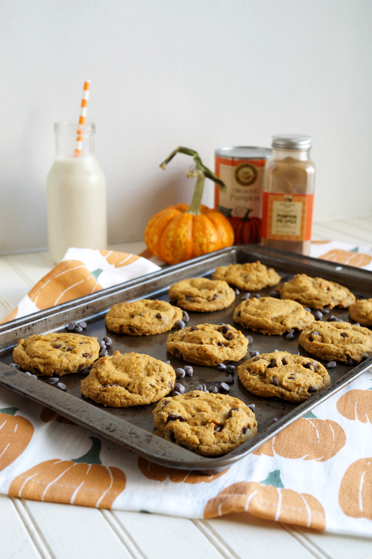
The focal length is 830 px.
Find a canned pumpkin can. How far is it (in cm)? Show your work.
Position in the image: (241, 189)
Endpoints: (239, 146), (244, 243)
Apparent span = sqrt((244 - 239)^2 + (243 - 146)^2) = 97 px
True span: about 10.9 cm
Depth = focal length * true span / apparent span = 830 * 10.9 / 97 = 93.3 cm
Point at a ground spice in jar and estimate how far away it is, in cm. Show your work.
Position in the image: (289, 194)
Endpoints: (286, 249), (291, 134)
Apparent span = sqrt((291 - 286)^2 + (249 - 134)^2) = 115 px
True span: about 12.0 cm
Depth = focal length * true span / apparent span = 830 * 12.0 / 115 = 86.6 cm
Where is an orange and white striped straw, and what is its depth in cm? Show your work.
Position in the image: (82, 118)
Endpoints: (77, 156), (87, 79)
Apparent span = sqrt((87 - 77)^2 + (156 - 79)^2) = 78 px
True span: about 7.9 cm
Depth = focal length * true span / apparent span = 830 * 7.9 / 78 = 84.1 cm
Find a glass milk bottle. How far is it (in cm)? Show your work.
Position in the image: (75, 194)
Endpoints: (74, 123), (77, 248)
Apparent span = sqrt((77 - 74)^2 + (248 - 123)^2) = 125 px
True span: about 12.8 cm
Depth = focal length * true span / apparent span = 830 * 12.8 / 125 = 85.0 cm
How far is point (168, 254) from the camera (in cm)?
89.2
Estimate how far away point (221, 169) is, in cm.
92.7
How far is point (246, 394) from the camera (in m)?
0.644
